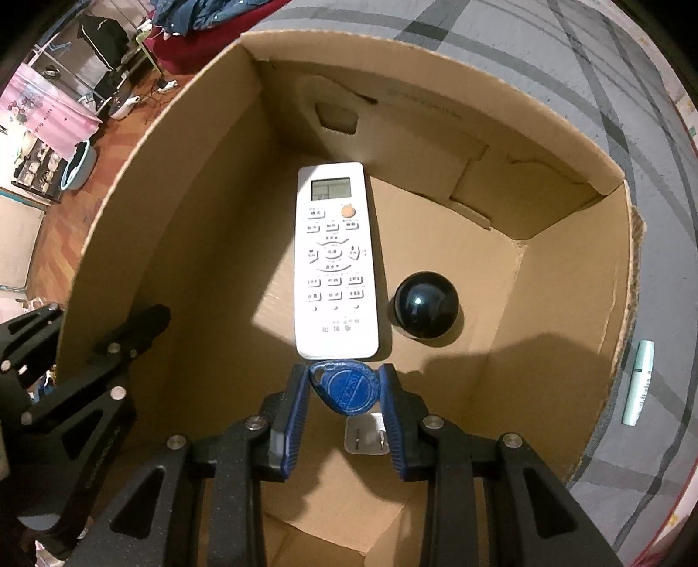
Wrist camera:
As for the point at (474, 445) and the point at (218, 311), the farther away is the point at (218, 311).
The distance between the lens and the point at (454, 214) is 7.1 inches.
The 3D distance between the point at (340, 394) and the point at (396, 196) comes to 5.6 inches.
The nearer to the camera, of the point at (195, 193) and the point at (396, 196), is the point at (195, 193).
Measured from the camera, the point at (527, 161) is 3.9 inches away.
